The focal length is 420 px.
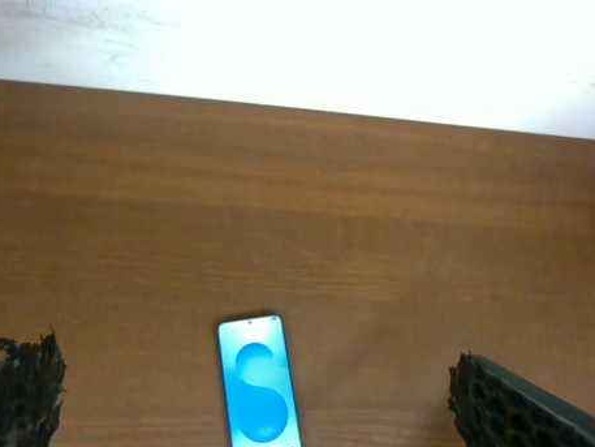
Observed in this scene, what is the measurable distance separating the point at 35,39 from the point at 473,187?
1.874ft

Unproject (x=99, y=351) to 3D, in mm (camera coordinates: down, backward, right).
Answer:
(138, -439, -214)

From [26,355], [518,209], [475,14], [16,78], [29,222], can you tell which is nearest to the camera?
[26,355]

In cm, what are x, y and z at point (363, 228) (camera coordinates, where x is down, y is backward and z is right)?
(0.7, -54.6, 8.3)

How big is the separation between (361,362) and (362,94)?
332 mm

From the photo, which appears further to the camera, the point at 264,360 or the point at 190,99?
the point at 190,99

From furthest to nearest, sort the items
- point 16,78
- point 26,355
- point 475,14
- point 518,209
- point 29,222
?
point 518,209, point 16,78, point 29,222, point 475,14, point 26,355

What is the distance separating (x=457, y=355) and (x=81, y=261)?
45.6 cm

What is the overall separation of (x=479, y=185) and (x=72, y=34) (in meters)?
0.541

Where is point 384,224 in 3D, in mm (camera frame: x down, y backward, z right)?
(2, -554, 111)

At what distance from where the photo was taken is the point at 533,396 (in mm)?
77

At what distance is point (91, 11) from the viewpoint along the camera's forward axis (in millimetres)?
408

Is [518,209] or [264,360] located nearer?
[264,360]

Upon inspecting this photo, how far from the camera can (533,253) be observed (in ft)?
1.923

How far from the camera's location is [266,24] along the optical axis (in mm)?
431

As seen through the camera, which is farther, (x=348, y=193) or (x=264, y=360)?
(x=348, y=193)

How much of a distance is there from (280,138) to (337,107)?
0.092m

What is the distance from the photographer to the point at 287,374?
0.467 m

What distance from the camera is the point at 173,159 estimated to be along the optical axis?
20.46 inches

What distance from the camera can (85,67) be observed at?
0.486 m

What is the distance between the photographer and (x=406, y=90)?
54.3 centimetres

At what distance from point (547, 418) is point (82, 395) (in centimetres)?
46.5

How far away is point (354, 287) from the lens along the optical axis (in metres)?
0.520
